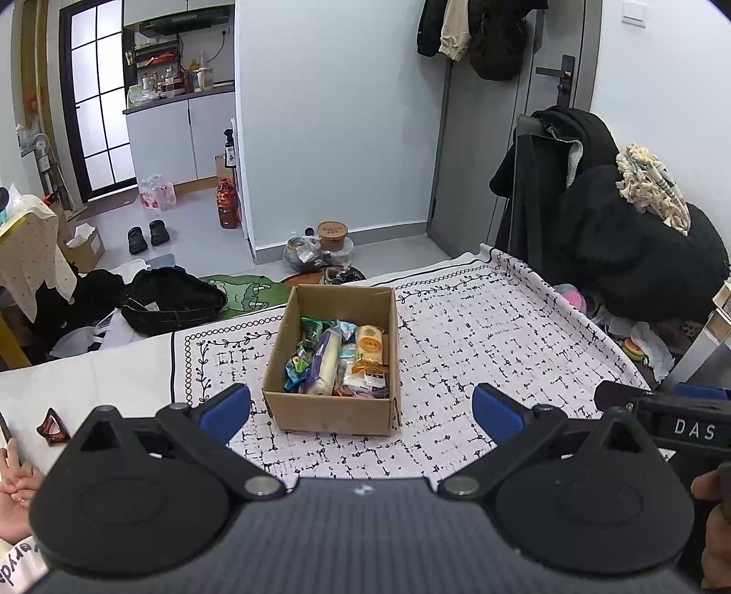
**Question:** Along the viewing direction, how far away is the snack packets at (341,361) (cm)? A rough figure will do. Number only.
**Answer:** 48

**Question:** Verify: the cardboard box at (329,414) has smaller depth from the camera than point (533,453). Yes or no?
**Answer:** No.

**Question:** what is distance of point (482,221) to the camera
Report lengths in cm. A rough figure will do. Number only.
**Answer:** 141

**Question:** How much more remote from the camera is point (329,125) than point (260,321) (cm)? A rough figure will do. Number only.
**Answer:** 72

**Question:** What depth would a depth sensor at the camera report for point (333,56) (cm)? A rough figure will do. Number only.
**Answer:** 111

